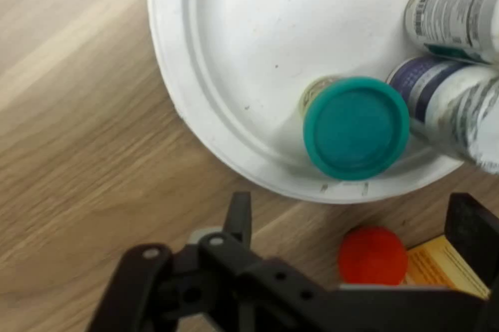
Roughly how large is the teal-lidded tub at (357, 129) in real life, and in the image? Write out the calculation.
True span ≈ 5.1 cm
Opposite edges: (302, 128), (409, 128)
Apparent span = 409 - 302 = 107 px
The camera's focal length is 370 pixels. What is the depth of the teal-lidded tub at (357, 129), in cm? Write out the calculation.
Distance from the camera = focal length · true span / apparent span = 370 · 5.1 / 107 = 17.6 cm
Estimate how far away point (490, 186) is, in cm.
25.9
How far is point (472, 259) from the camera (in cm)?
13.8
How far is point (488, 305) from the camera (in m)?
0.079
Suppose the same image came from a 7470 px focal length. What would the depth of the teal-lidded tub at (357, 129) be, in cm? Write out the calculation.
Distance from the camera = focal length · true span / apparent span = 7470 · 5.1 / 107 = 356.0 cm
